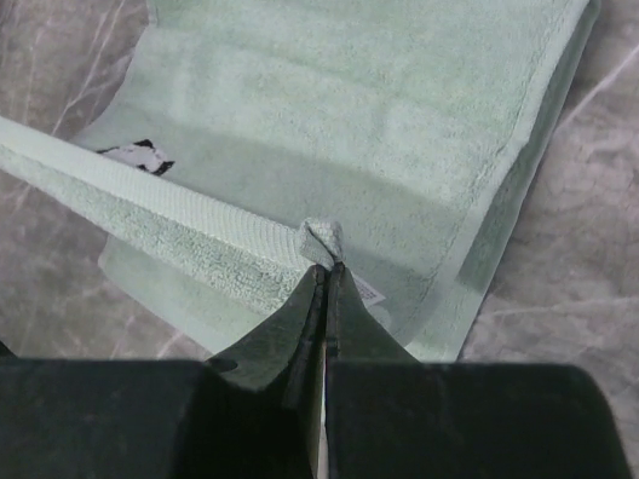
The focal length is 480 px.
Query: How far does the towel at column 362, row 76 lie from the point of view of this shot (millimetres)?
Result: approx. 241 millimetres
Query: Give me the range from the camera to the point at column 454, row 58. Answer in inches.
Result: approx. 8.4 inches
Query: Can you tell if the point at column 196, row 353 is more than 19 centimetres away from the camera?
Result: yes
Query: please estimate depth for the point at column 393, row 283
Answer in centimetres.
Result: approx. 22.4 centimetres
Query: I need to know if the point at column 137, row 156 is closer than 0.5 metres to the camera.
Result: yes
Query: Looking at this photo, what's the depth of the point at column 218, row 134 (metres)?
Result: approx. 0.284 metres
